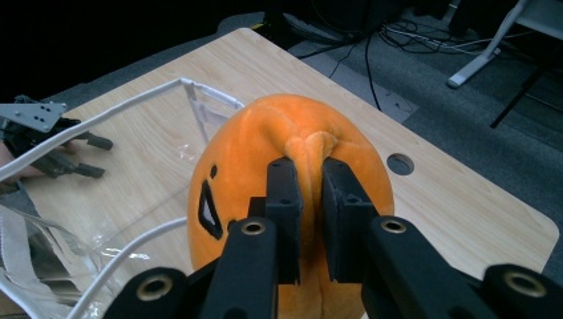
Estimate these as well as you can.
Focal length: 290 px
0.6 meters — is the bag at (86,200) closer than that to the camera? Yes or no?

Yes

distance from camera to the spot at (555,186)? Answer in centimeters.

Approximately 127.4 centimeters

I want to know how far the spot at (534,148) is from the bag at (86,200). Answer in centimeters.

Approximately 181.3 centimeters

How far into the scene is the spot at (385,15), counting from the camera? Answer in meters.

Approximately 1.860 meters

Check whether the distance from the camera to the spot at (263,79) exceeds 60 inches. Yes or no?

No

